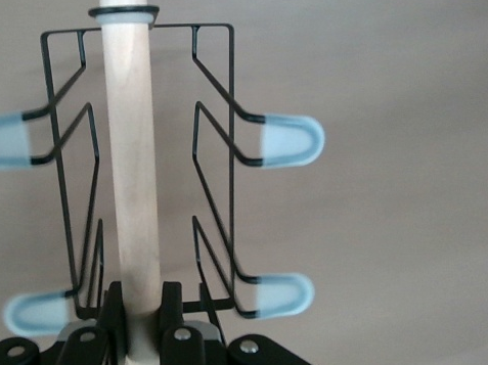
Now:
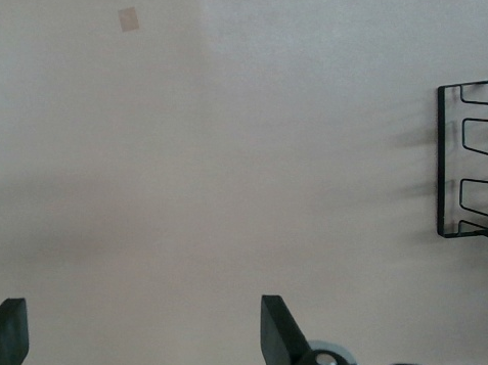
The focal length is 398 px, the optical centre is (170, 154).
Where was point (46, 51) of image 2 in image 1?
out of view
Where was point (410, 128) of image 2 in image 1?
[271, 105]
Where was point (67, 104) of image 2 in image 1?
out of view
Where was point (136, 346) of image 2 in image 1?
out of view
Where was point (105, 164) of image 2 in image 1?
out of view
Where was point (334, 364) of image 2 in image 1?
on the gripper
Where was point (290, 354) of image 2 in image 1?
on the gripper
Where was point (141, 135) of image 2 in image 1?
out of view
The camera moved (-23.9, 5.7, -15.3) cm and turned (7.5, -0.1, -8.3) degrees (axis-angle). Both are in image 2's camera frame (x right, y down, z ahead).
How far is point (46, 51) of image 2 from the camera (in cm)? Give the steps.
Same point in image 1: out of view, so can't triangulate
Depth: about 55.0 cm
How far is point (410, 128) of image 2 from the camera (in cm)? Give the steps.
Same point in image 1: (271, 105)
Lens distortion: small
With the camera's turn undone = (271, 105) rotated by (-7.5, 0.1, 8.3) degrees = (273, 172)
Parallax in x = 273 - 410 = -137 px
Pixels from centre = 273 - 170 = 103 px
Depth = (focal length * move right - pixels from centre * move ahead) / parallax = (398 * (-23.9) - 103 * (-15.3)) / (-137) = (-9512.2 - (-1575.9)) / (-137) = -7936.3 / (-137) = 57.9 cm
